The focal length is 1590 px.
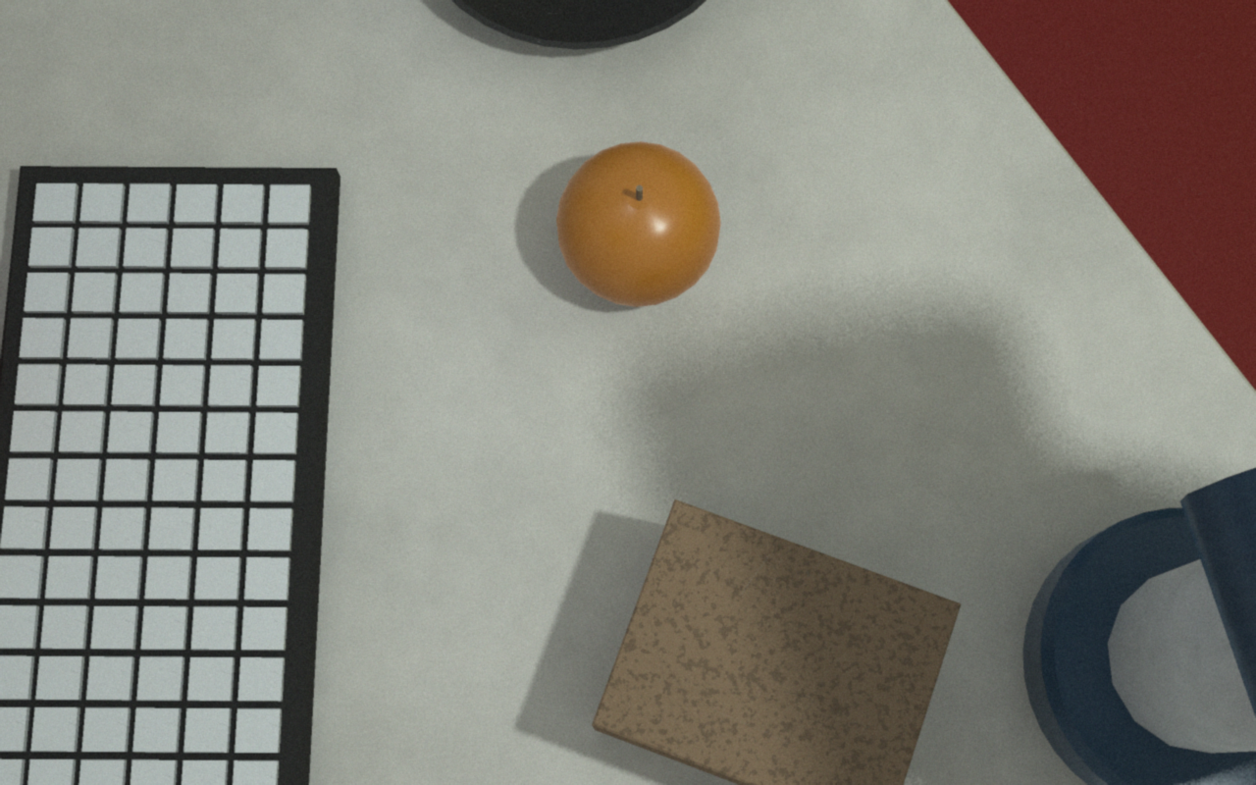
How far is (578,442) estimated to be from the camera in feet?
2.097

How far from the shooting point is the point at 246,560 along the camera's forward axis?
61.3 centimetres

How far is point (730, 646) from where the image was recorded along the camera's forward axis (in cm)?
55.7

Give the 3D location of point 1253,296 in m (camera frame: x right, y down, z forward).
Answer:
(0.587, -0.090, 1.494)

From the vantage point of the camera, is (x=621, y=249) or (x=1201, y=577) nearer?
(x=1201, y=577)

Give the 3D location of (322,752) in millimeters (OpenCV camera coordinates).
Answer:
(-117, 138, 610)

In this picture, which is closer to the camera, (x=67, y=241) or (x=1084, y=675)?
(x=1084, y=675)

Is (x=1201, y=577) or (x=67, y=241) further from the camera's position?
(x=67, y=241)

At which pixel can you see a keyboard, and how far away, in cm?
(164, 473), 61.8 cm

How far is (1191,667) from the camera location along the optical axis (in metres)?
0.501

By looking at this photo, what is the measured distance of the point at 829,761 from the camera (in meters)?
0.547

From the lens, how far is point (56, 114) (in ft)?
2.205

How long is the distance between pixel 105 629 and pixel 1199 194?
121.1 centimetres

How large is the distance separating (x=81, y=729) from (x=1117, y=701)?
0.384m

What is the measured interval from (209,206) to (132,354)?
0.068m

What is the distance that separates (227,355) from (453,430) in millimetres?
94

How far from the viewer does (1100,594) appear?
0.590m

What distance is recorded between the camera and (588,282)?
2.030 ft
